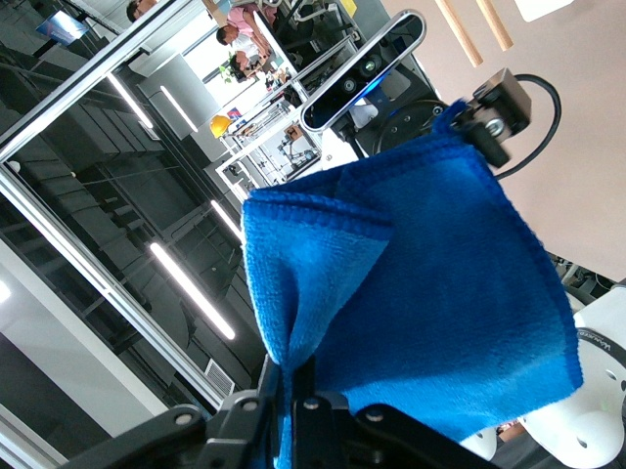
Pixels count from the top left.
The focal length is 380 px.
Estimate the depth separation of pixel <429, 114> relative to pixel <370, 319>. In inches, please. Round it.
6 in
Between pixel <346, 138> and pixel <449, 18>, which is nearer the lens?
Pixel <346, 138>
is the camera less than 10 in away from pixel <372, 299>
Yes
Tell me the distance from the viewpoint to pixel <451, 351>. In inches, please. Round it.
6 in
Estimate the camera's range to pixel <378, 258>. In inches, please. Round it.
6 in
Could you work out the distance between pixel <346, 138> and pixel <449, 18>? In inches, please. Round it.
15 in
